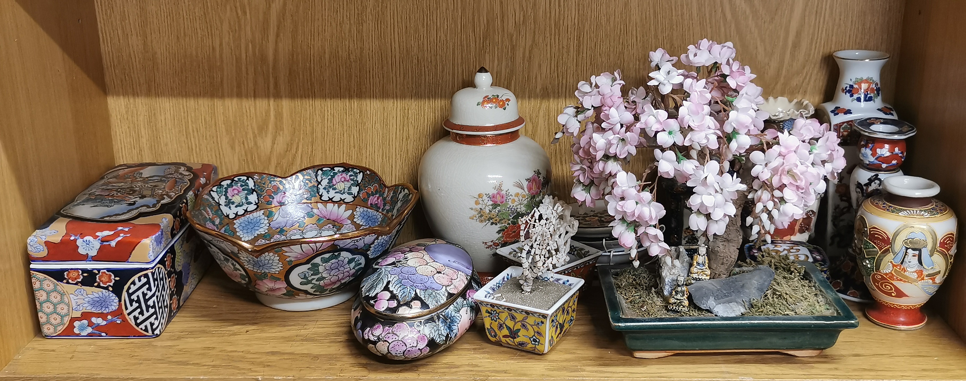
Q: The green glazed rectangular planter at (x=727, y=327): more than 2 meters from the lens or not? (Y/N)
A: N
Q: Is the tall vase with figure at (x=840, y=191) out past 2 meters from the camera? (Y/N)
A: N
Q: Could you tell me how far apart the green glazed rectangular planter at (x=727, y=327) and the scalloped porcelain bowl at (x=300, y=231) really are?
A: 0.47 meters
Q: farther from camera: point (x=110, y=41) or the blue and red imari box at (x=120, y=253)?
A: Point (x=110, y=41)
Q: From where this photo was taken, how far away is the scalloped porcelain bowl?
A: 1.20 meters
